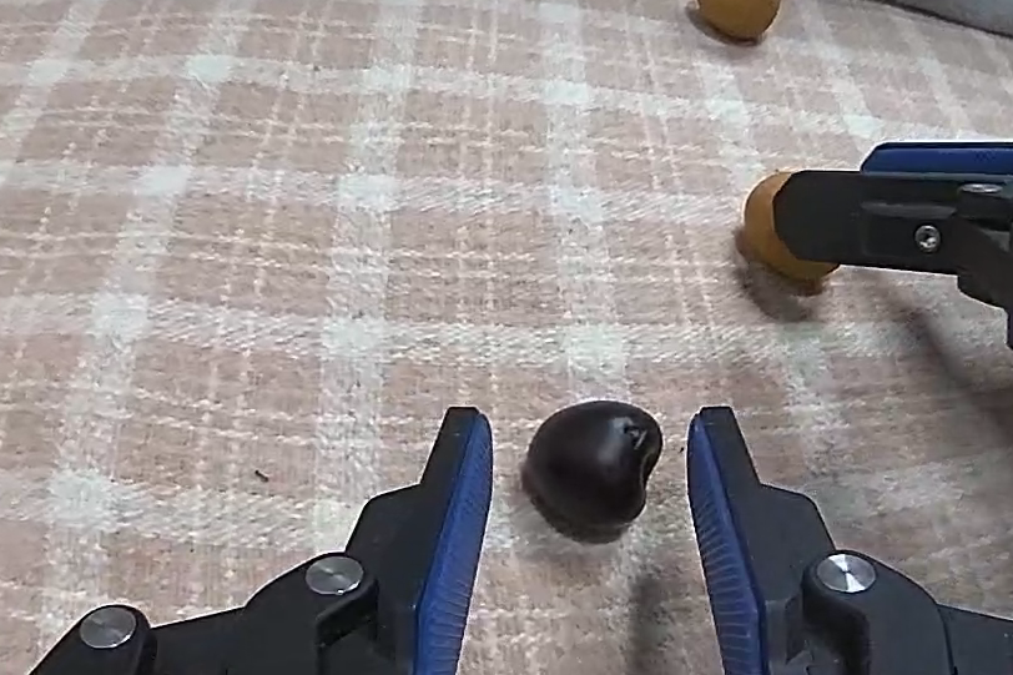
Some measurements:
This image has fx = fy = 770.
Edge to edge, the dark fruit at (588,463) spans 0.021 m.
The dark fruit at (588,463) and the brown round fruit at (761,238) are 0.073 m apart.
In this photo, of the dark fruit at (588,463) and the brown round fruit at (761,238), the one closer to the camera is the dark fruit.
